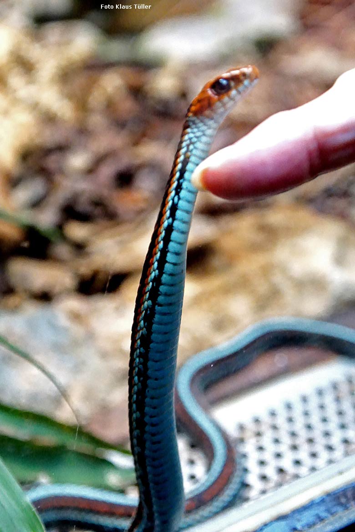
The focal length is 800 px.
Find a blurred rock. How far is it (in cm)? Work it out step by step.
Location: (40, 276)
Endpoints: (6, 271), (77, 283)
Apparent size = sqrt((77 - 6)^2 + (283 - 271)^2) = 72 px
True size: about 4.0 cm
Distance from the camera = focal length * true size / apparent size = 800 * 4.0 / 72 = 44.4 cm
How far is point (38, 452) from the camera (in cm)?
25.6
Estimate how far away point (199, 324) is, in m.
0.410
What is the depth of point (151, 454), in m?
0.241
